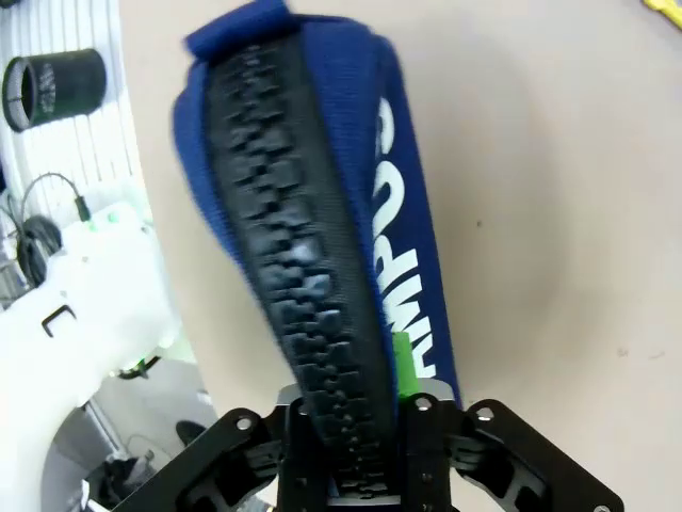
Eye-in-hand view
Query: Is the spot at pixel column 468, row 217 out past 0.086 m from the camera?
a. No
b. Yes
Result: b
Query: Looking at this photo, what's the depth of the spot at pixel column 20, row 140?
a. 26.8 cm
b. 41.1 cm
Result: b
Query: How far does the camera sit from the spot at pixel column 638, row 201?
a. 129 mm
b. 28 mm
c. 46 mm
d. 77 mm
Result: a
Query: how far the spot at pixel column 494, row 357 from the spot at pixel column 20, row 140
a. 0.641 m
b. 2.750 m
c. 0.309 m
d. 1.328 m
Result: a
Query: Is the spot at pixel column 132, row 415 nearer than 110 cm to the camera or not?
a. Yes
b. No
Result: b
